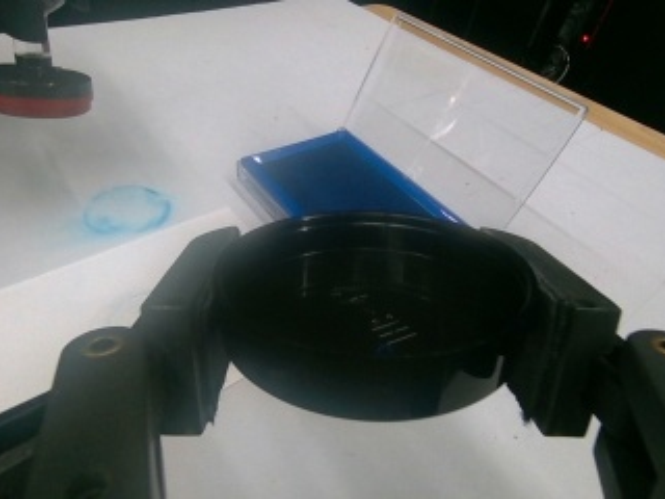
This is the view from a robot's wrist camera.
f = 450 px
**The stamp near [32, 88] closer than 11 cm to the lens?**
no

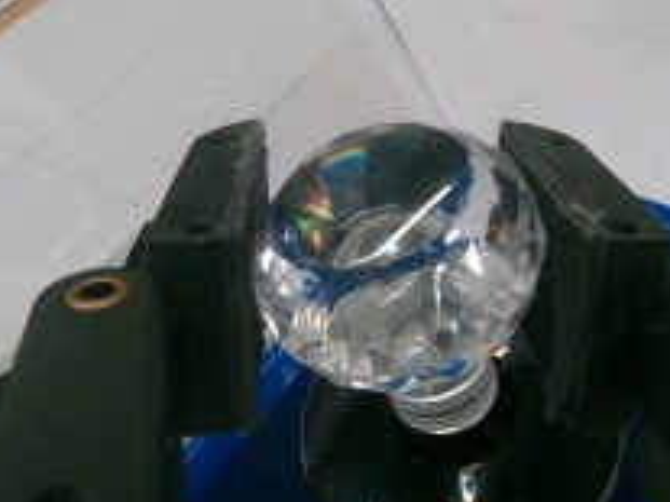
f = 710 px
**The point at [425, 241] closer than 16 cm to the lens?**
yes

